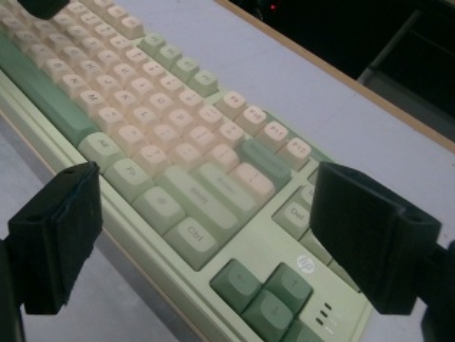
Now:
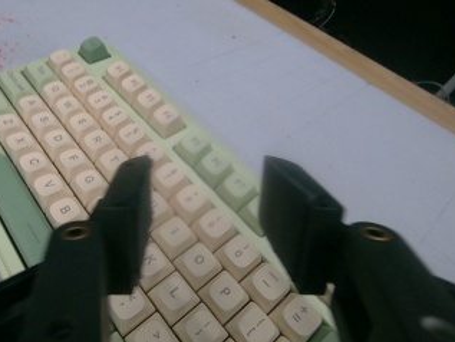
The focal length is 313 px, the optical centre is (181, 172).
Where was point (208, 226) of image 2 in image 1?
[166, 84]
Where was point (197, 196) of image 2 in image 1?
[157, 68]
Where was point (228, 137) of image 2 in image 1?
hidden
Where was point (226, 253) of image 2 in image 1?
[179, 98]
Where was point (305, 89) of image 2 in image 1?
[234, 41]
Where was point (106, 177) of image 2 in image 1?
[87, 54]
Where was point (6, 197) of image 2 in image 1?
[7, 53]
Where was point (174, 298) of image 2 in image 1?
[144, 116]
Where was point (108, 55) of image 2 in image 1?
out of view
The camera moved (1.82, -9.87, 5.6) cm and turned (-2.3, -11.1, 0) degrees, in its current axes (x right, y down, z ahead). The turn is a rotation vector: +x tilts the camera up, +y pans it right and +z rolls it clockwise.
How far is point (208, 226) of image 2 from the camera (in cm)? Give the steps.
In image 1: (166, 84)
Lens distortion: small
With the camera's turn undone = (166, 84) rotated by (2.3, 11.1, 0) degrees = (227, 69)
Shift in y = 69 - 226 = -157 px
Pixels from centre = 69 - 172 = -103 px
Depth = (focal length * move down - pixels from centre * move ahead) / shift = (313 * (-9.87) - (-103) * 5.6) / (-157) = (-3089.31 - (-576.8)) / (-157) = -2512.51 / (-157) = 16.0 cm
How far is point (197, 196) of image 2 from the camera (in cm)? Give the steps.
In image 1: (157, 68)
Lens distortion: small
With the camera's turn undone = (157, 68) rotated by (2.3, 11.1, 0) degrees = (218, 53)
Shift in y = 53 - 196 = -143 px
Pixels from centre = 53 - 172 = -119 px
Depth = (focal length * move down - pixels from centre * move ahead) / shift = (313 * (-9.87) - (-119) * 5.6) / (-143) = (-3089.31 - (-666.4)) / (-143) = -2422.91 / (-143) = 16.9 cm
